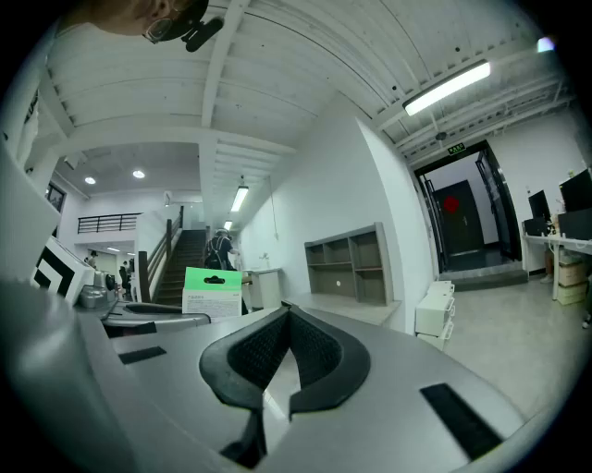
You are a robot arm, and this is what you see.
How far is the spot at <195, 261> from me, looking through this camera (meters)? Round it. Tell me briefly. I'd say 3.7 m.
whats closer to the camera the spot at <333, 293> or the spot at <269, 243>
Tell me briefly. The spot at <333, 293>, by the look of it.
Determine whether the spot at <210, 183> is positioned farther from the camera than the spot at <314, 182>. yes
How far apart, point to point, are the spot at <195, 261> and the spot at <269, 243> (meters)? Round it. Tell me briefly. approx 2.8 m
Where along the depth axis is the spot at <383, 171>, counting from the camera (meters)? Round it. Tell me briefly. I'd estimate 1.0 m.
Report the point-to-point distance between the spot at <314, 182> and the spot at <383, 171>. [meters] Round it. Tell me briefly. About 0.8 m, straight-line.
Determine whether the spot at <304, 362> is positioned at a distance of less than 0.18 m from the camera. yes
